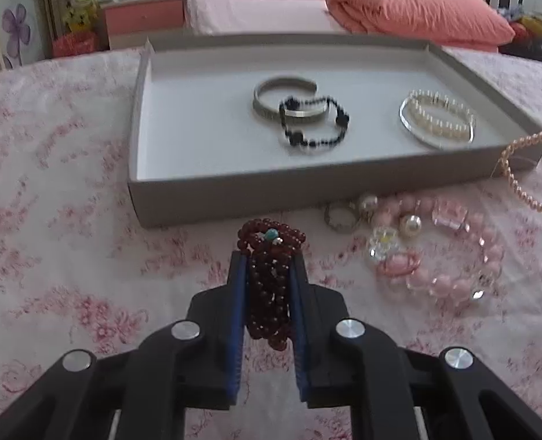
- Along the viewing direction, how far away is the point at column 0, row 363? (Unit: cm)
- It's roughly 12.4 cm from the lens.
- Is the point at column 400, row 22 nearer to the point the photo was taken from than the point @ column 210, row 137?
- no
- What's the as-the-crow-flies distance from the point at column 80, row 153 to the point @ column 210, row 137? (Unit: cm)
- Approximately 9.8 cm.
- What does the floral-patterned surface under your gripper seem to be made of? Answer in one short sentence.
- It seems to be made of fabric.
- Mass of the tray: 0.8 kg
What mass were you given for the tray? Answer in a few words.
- 0.8 kg
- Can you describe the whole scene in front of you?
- My black gripper fingers are around a small bundle of dark reddish-brown beads on a cloth with a pink floral pattern. Behind it is a shallow white tray with grey sides holding a few bracelets, and a pink beaded bracelet lies on the cloth to the right. Some pink fabric is visible in the background.
- Give an estimate of the distance between the small turquoise bead @ column 272, row 235 and the point at column 0, row 363. (Unit: cm)
- The distance is about 14.5 cm.
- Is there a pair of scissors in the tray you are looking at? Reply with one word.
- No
